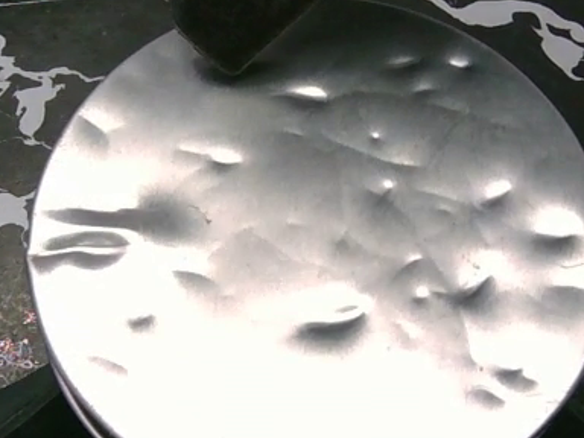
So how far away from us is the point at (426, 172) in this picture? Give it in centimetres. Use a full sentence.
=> The distance between the lens and the point at (426, 172) is 9.5 centimetres.
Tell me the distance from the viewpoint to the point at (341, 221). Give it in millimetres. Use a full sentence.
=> From where the picture was taken, the point at (341, 221) is about 92 millimetres away.
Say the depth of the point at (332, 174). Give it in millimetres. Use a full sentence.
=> The point at (332, 174) lies at roughly 95 millimetres from the camera.
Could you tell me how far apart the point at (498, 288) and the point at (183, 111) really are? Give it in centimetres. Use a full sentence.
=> distance from the point at (498, 288) to the point at (183, 111) is roughly 5.2 centimetres
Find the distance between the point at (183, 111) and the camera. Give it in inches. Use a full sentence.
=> Along the camera's viewing axis, the point at (183, 111) is 4.0 inches out.
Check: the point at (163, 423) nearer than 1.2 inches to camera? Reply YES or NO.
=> NO
